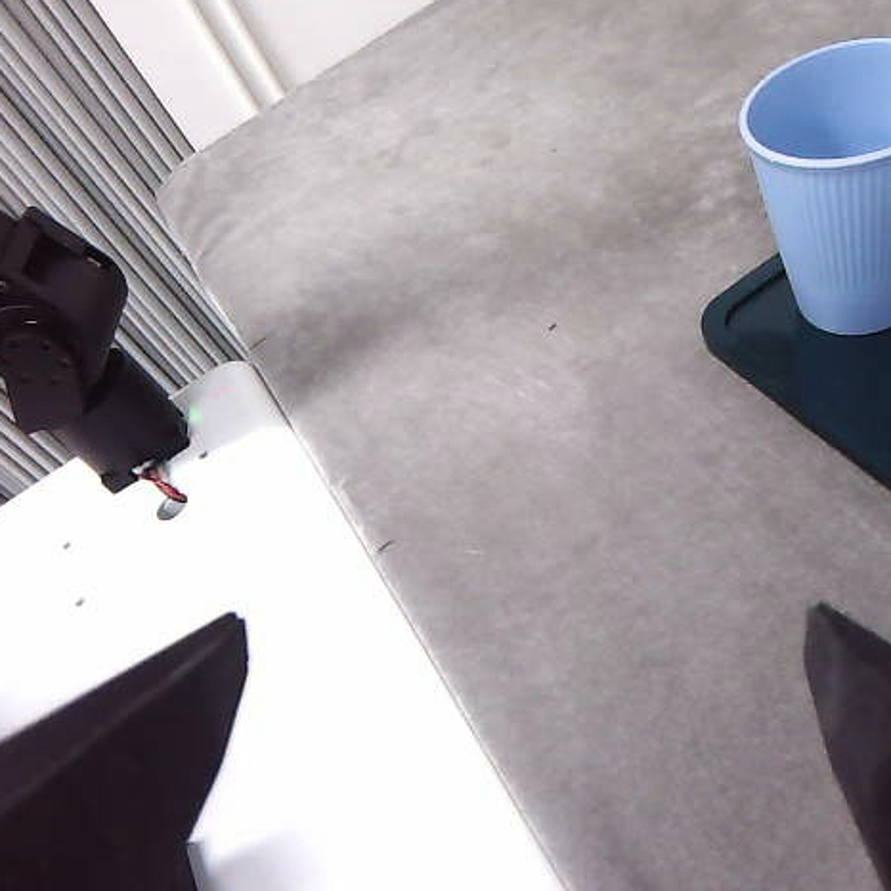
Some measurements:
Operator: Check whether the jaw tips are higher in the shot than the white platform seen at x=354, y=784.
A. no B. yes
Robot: B
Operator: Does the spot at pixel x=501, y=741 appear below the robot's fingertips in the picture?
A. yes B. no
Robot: A
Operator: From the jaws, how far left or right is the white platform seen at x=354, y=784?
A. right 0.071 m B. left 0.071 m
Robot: B
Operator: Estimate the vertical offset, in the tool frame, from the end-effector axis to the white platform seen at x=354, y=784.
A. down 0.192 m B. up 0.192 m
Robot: A
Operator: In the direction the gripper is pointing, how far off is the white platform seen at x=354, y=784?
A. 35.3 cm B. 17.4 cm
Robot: B
